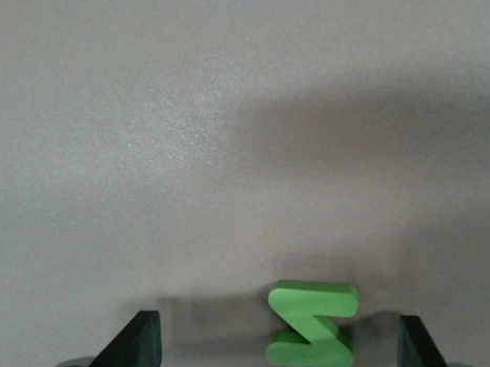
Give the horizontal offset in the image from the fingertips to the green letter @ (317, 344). Right: 15 millimeters
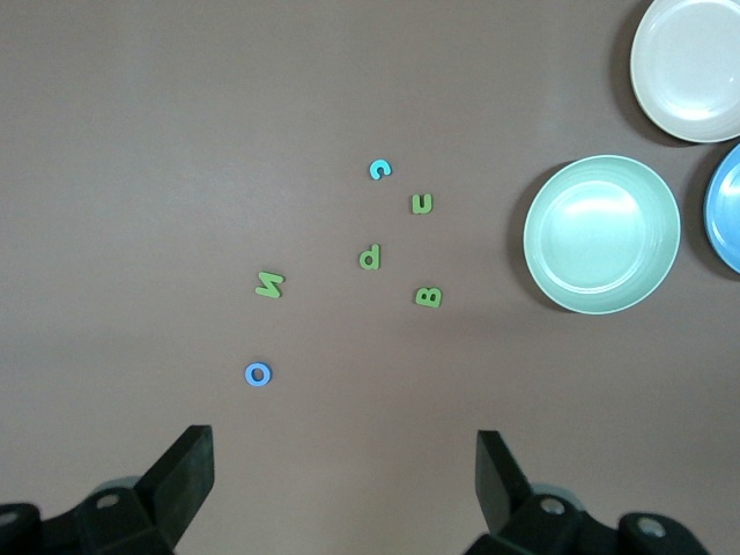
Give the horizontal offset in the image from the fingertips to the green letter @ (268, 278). Left: 126 millimeters
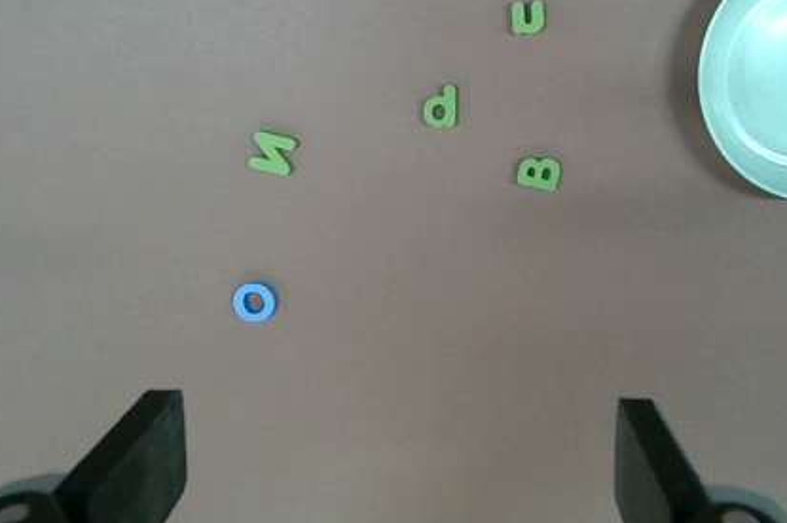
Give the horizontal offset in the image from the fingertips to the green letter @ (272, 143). Left: 126 millimeters
